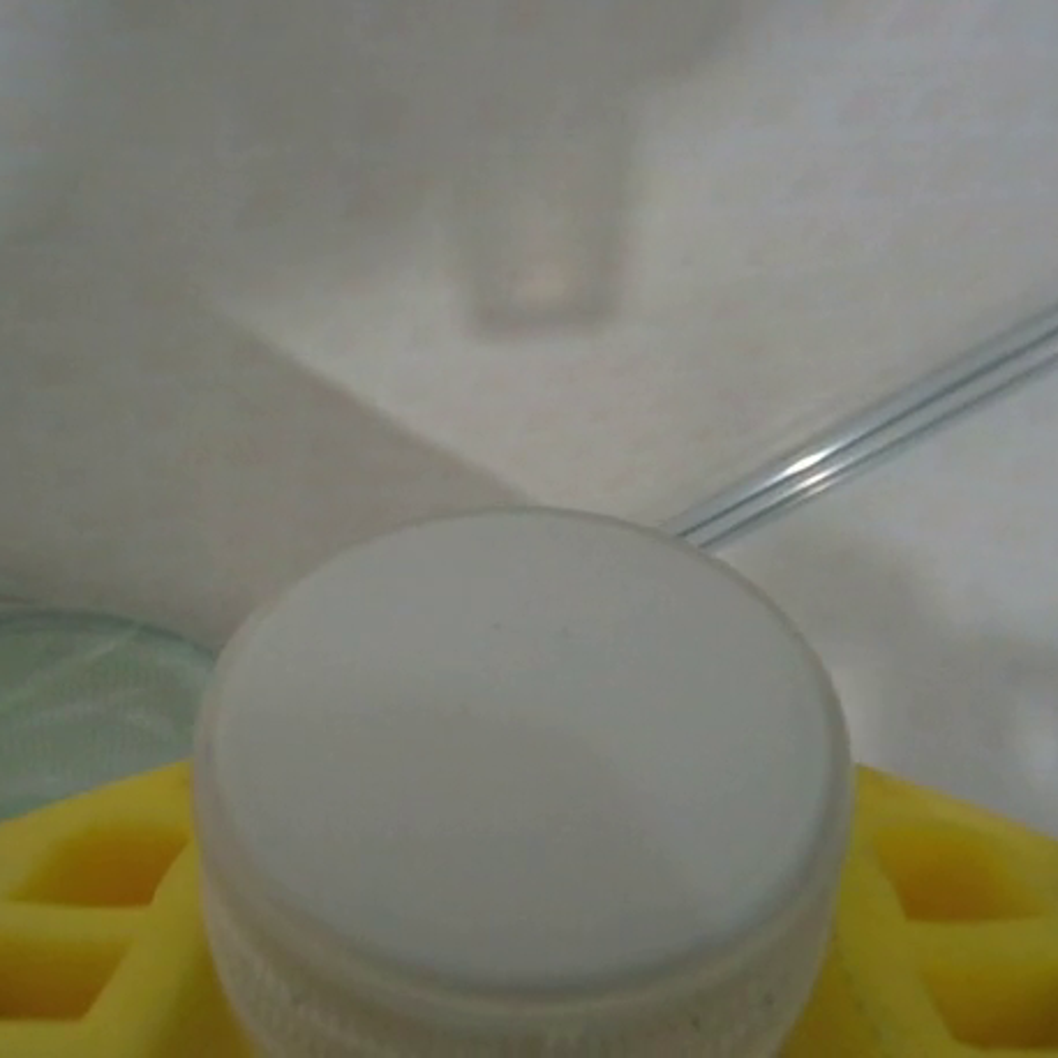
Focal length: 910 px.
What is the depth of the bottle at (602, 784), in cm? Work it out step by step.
Actual size ≈ 4.0 cm
Endpoints: (195, 784), (851, 784)
Size in pixels = 851 - 195 = 656 px
Depth = focal length × actual size / size in pixels = 910 × 4.0 / 656 = 5.5 cm
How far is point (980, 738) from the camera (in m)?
0.648
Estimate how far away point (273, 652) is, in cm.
6.2
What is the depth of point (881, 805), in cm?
7.4
